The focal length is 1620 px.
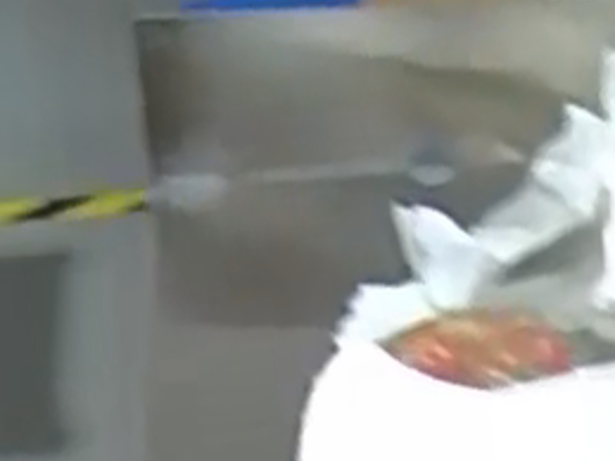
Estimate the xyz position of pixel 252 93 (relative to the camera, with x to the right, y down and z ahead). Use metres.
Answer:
(-0.034, -0.088, 1.061)

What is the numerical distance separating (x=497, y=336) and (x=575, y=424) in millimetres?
85

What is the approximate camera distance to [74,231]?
255.3 cm

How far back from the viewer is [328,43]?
100.5 centimetres

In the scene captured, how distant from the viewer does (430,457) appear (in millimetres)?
523

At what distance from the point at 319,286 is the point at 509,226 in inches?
4.10

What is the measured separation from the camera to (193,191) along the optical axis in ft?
2.922

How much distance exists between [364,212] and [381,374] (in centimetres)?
28.6

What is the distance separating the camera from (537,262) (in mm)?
818

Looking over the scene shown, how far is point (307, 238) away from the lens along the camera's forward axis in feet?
2.756

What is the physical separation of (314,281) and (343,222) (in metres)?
0.035

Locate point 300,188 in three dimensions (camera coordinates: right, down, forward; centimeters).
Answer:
(-0.3, -2.2, 85.8)

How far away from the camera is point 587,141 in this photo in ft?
2.713

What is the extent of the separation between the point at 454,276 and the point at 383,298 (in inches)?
1.46

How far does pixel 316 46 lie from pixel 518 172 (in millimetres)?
226

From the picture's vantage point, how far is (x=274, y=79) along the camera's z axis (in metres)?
1.047

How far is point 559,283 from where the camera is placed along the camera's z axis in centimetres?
81.5

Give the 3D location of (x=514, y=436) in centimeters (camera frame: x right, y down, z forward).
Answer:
(6.7, 6.7, 52.8)
